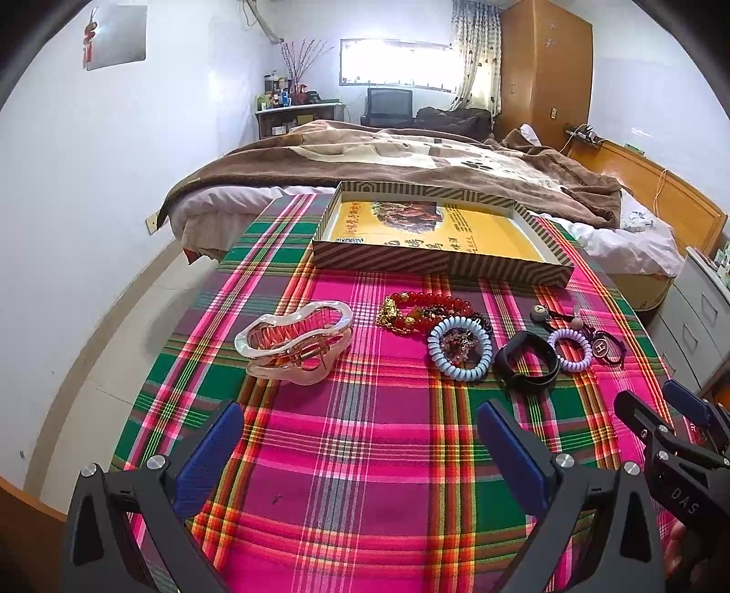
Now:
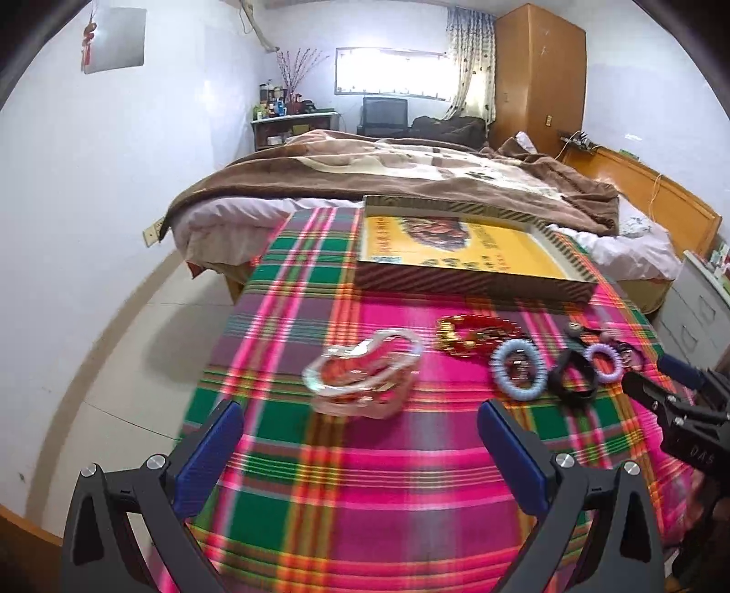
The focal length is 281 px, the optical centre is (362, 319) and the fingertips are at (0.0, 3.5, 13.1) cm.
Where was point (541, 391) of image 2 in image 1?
[485, 373]
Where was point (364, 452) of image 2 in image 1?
[285, 415]
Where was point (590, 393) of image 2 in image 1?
[546, 379]
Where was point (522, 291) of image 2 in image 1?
[485, 272]
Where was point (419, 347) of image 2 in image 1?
[347, 319]
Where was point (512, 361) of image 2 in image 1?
[456, 340]
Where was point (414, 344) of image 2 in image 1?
[342, 316]
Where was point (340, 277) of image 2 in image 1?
[302, 257]
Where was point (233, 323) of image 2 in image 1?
[199, 298]
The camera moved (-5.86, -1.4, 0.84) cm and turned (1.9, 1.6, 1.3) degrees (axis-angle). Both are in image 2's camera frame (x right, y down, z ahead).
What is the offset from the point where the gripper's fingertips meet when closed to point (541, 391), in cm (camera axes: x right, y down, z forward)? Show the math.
Same point in image 1: (485, 373)
Lens distortion: too large to triangulate
Estimated depth: about 20.2 cm
Right of the camera: about 15.5 cm
Down from the camera: about 6.3 cm
From the fingertips = (right, down, depth) - fingertips = (15.5, 6.3, 20.2) - (0.0, 3.5, 13.1) = (15.5, 2.8, 7.1) cm
Between the fingers? no
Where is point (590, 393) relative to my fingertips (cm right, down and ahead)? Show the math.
Same point in image 1: (546, 379)
Lens distortion: too large to triangulate
Estimated depth: about 18.1 cm
Right of the camera: about 20.2 cm
Down from the camera: about 6.6 cm
From the fingertips = (right, down, depth) - fingertips = (20.2, 6.6, 18.1) - (0.0, 3.5, 13.1) = (20.2, 3.1, 5.0) cm
Between the fingers? no
